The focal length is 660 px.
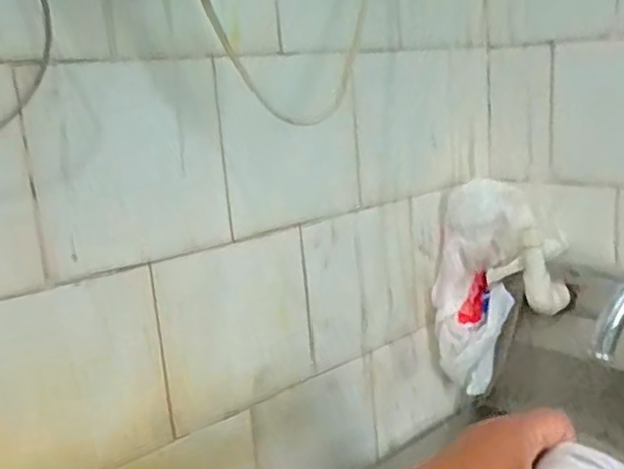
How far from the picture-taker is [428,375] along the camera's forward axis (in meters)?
0.720

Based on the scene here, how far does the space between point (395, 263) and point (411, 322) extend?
0.071 m

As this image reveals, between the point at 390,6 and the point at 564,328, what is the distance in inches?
15.32

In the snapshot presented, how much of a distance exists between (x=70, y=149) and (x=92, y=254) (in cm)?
7.8

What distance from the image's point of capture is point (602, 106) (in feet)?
2.171

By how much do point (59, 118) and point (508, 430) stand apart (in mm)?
335

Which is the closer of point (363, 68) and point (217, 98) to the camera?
point (217, 98)

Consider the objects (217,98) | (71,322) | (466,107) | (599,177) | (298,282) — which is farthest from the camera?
(466,107)

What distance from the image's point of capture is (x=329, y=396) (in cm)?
63.8

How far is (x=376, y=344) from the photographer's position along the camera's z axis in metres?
0.679

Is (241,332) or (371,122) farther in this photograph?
(371,122)

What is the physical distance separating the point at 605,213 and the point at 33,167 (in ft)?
1.789

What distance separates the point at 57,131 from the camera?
17.03 inches

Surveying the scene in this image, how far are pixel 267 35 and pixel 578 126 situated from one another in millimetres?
337

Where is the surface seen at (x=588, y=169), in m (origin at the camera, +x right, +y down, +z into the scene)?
(0.291, -0.068, 0.682)

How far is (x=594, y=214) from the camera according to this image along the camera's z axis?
27.05 inches

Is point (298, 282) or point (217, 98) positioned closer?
point (217, 98)

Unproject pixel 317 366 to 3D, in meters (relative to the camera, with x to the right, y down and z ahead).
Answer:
(0.005, 0.126, 0.629)

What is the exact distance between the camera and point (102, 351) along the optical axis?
0.494 meters

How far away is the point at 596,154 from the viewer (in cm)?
67.4

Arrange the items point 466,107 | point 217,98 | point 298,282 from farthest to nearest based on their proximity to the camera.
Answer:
point 466,107 → point 298,282 → point 217,98

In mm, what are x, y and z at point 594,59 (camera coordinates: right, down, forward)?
(285, -176, 655)

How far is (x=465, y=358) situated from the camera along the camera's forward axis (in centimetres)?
69.8
